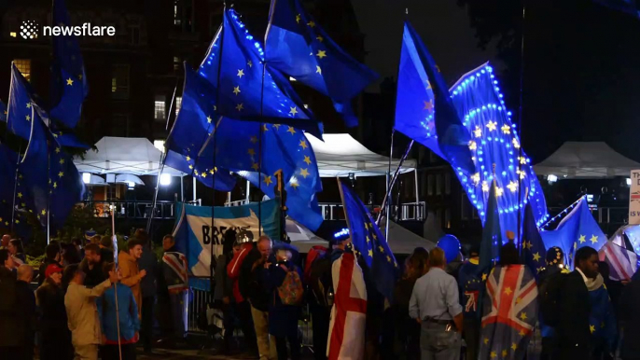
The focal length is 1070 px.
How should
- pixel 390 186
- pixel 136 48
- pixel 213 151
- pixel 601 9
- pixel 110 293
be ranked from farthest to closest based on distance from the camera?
pixel 136 48 → pixel 601 9 → pixel 213 151 → pixel 390 186 → pixel 110 293

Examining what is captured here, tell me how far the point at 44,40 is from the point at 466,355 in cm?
6288

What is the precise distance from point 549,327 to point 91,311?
521cm

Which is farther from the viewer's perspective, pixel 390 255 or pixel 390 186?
pixel 390 186

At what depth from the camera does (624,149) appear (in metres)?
49.1

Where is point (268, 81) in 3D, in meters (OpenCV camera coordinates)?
(-0.89, -1.70, 18.44)

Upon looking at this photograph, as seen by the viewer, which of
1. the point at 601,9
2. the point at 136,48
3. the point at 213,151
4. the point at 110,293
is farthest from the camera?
the point at 136,48

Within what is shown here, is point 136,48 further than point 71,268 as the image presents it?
Yes

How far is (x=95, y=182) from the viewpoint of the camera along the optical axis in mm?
48438

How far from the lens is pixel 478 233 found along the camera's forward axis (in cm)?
5712

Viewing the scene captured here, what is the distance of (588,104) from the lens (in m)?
48.7

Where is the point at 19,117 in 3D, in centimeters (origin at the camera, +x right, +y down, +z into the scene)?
(-637, -131, 2261)

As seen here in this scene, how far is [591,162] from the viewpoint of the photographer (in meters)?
33.1

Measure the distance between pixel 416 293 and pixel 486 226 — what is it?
142cm

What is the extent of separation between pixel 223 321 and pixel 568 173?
62.1 ft

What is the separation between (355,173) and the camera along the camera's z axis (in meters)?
34.6

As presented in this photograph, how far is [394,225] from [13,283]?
13.4 meters

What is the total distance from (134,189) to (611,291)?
155ft

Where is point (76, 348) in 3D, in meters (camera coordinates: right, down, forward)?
(-2.73, 1.89, 12.01)

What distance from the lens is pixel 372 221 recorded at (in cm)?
1270

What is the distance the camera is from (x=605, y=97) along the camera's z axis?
47594 millimetres

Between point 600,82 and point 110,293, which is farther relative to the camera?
point 600,82

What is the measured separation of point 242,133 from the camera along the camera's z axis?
749 inches
